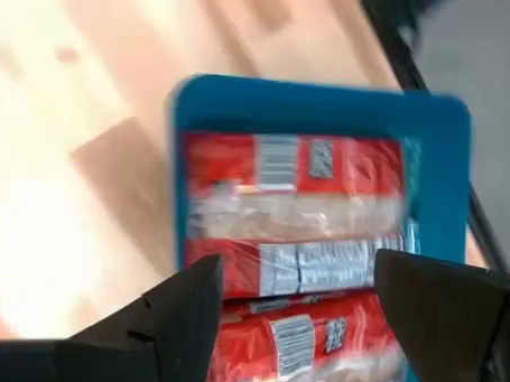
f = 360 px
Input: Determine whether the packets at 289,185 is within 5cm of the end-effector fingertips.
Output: no
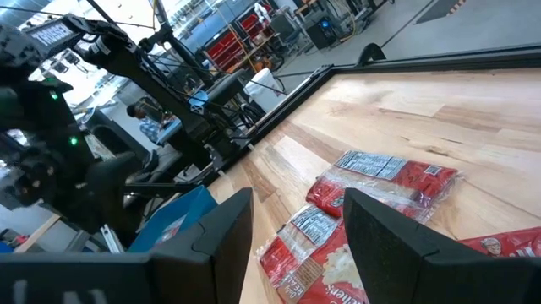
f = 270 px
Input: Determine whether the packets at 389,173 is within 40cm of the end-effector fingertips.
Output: yes
